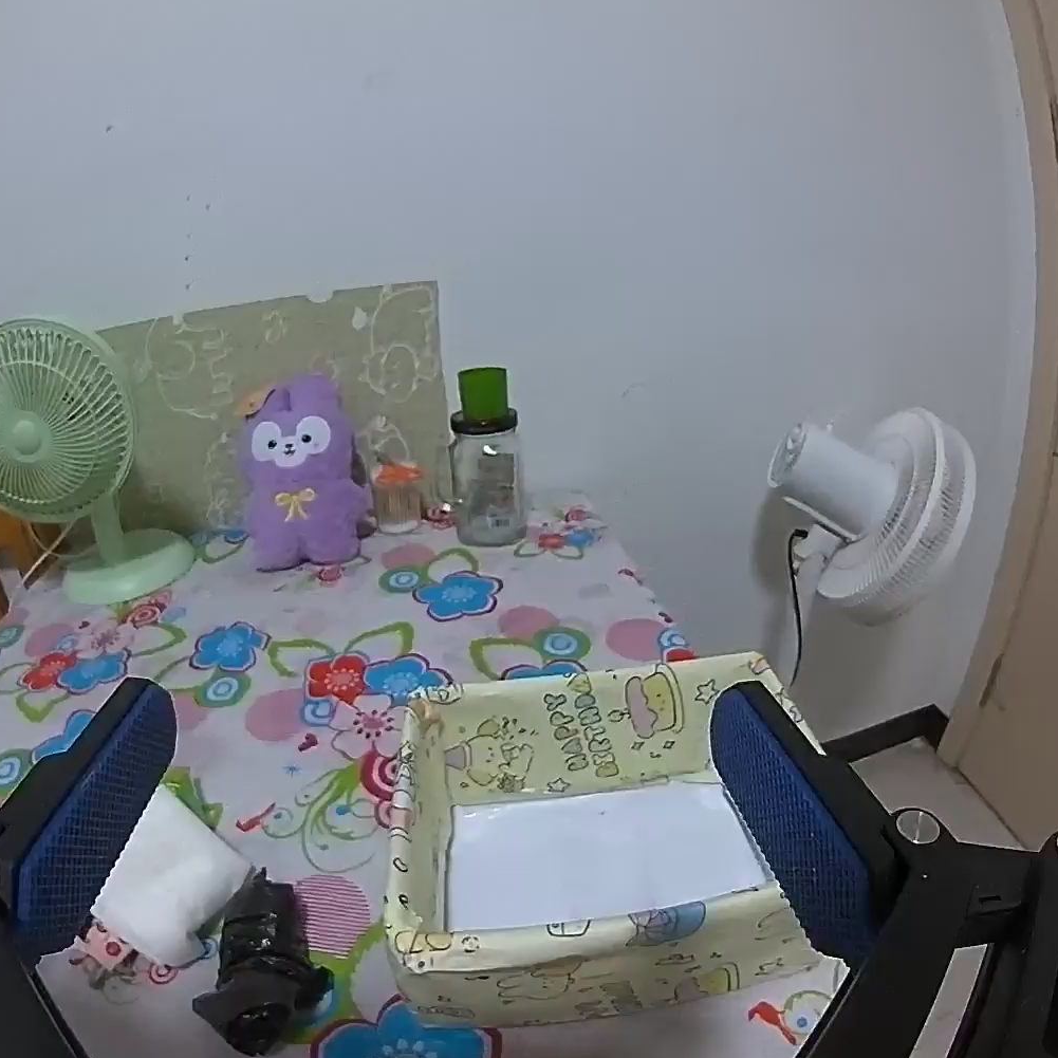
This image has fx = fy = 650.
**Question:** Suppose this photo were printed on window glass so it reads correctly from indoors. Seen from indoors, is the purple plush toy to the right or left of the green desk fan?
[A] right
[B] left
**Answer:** [A]

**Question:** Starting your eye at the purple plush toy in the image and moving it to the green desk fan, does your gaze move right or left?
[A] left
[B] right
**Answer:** [A]

